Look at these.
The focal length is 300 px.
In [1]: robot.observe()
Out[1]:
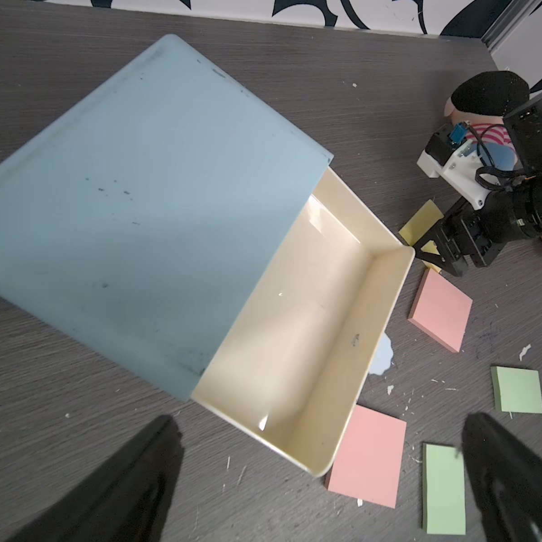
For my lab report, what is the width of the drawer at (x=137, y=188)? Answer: 16.6cm
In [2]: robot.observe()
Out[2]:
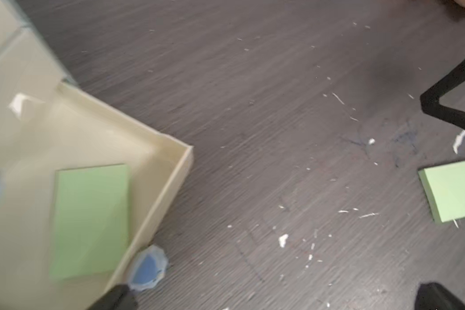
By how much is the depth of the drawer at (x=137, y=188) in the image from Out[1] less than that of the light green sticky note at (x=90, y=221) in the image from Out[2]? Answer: 8.0cm
